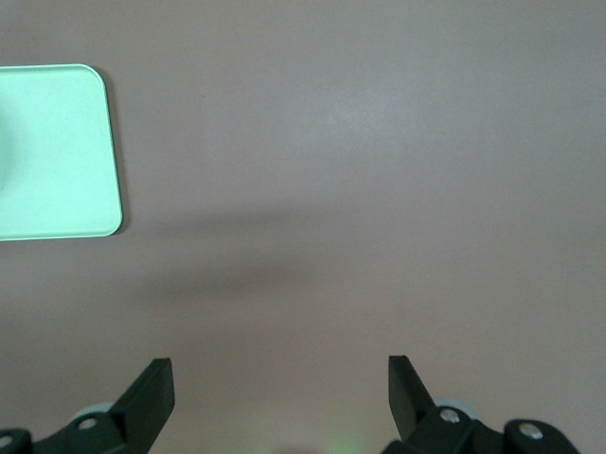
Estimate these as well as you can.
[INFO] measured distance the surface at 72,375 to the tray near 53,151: 39 cm
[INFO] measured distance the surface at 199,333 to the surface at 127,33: 49 cm
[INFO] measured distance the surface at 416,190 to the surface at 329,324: 27 cm
